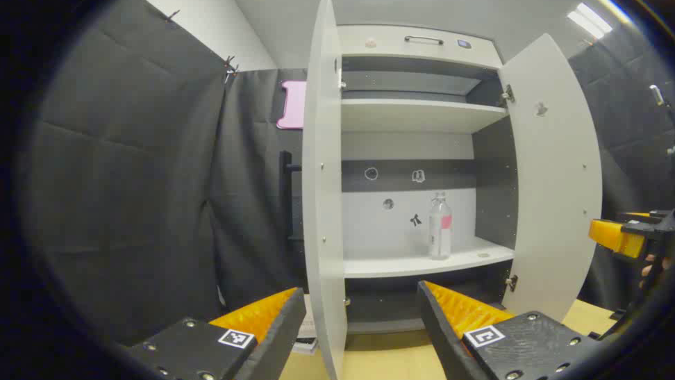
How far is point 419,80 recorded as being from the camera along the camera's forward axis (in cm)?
64.3

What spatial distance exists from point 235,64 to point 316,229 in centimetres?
151.4

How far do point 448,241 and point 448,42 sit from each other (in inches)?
27.36

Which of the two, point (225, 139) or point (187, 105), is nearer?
point (187, 105)

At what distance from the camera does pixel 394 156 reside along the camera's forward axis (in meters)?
0.767

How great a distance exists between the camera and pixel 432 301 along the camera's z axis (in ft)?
0.379

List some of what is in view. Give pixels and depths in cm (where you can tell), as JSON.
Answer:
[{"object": "cabinet", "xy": [417, 45], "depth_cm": 49.6}, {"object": "bench", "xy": [382, 375]}, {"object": "bottle", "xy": [439, 226], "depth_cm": 53.7}]

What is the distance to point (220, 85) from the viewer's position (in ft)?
3.381

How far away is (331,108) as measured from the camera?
0.351 meters

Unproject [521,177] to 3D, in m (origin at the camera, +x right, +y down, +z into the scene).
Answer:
(0.494, -0.030, 0.446)

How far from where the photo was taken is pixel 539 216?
1.211 feet

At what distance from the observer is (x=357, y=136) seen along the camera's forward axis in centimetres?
77.8

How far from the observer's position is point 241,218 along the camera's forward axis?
96.9 centimetres

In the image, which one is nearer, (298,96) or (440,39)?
(440,39)

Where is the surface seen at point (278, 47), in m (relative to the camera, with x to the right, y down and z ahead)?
(-0.782, -1.973, 2.149)

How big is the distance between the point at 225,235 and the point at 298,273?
39.8 centimetres

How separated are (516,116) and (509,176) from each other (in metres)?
0.203

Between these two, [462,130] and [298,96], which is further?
[298,96]
